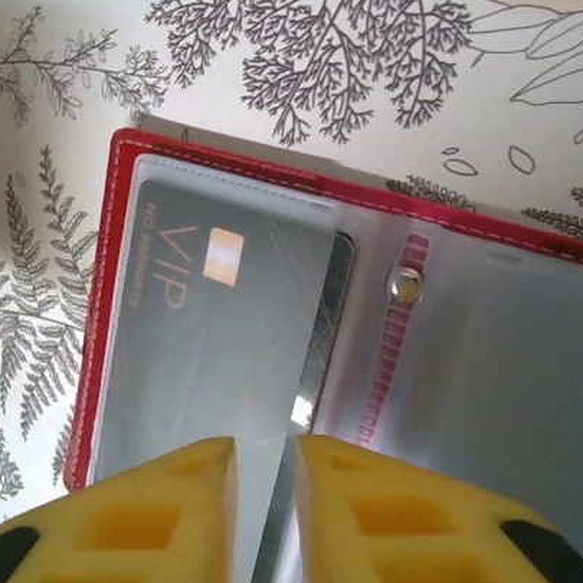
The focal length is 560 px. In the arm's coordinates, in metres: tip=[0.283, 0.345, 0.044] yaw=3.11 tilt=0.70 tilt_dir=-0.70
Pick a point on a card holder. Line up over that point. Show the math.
Card holder: pixel (520, 362)
Where the gripper would land: (334, 418)
Offset right in the picture ≈ 0.035 m
Offset up in the picture ≈ 0.015 m
Picture right, in the arm's axes = (cos(yaw), sin(yaw)) = (cos(3.11), sin(3.11)) = (-1.000, 0.032)
Picture up, in the arm's axes = (-sin(yaw), cos(yaw)) = (-0.032, -1.000)
Move = offset right × picture right + offset up × picture up = 0.035 × (-1.000, 0.032) + 0.015 × (-0.032, -1.000) = (-0.035, -0.014) m
Target = tip + move = (0.283, 0.345) + (-0.035, -0.014) = (0.248, 0.331) m
Length of the move = √((-0.035)² + (-0.014)²) = 0.038 m
Lined up to begin with (within 0.02 m)? 0.038 ≥ 0.02, so no
